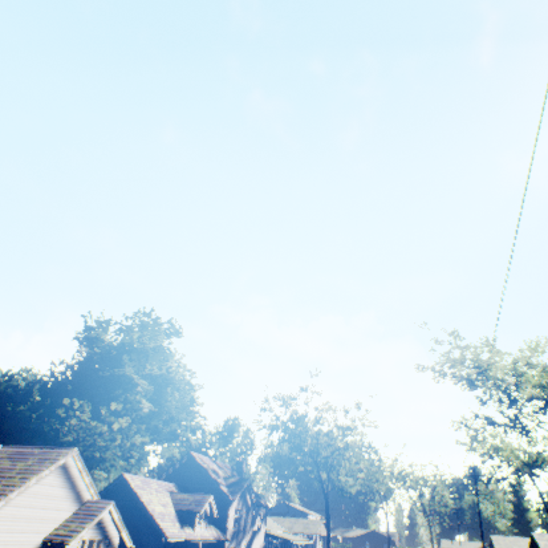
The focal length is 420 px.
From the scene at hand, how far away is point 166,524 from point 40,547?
12.5 meters

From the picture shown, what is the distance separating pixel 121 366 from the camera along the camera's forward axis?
220ft

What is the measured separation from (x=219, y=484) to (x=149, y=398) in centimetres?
3504

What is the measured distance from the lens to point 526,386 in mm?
26506

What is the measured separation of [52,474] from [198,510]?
53.2ft

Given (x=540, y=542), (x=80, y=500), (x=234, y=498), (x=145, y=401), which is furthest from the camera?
(x=145, y=401)

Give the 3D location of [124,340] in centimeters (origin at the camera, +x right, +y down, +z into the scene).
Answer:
(-2348, 1111, 6622)

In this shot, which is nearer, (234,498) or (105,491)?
(105,491)

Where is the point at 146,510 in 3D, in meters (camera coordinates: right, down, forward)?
(-9.89, 18.61, 31.25)

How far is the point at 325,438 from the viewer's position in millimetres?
54471

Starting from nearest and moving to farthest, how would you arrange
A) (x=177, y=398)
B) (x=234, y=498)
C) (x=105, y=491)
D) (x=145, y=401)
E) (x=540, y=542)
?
(x=105, y=491)
(x=234, y=498)
(x=540, y=542)
(x=145, y=401)
(x=177, y=398)

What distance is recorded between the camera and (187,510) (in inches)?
1344

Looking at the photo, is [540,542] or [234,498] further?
[540,542]

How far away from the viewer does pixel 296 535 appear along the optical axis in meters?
63.3

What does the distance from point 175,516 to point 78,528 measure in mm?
14480

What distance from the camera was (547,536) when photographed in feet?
161

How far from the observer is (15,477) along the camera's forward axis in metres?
20.5

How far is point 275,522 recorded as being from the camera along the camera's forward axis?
6755 cm

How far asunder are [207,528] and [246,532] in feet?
24.4

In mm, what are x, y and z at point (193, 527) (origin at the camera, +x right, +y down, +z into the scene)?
(-6821, 21638, 33673)

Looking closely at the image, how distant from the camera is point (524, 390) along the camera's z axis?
87.4ft

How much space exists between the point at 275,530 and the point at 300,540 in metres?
4.07

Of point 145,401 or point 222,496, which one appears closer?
point 222,496
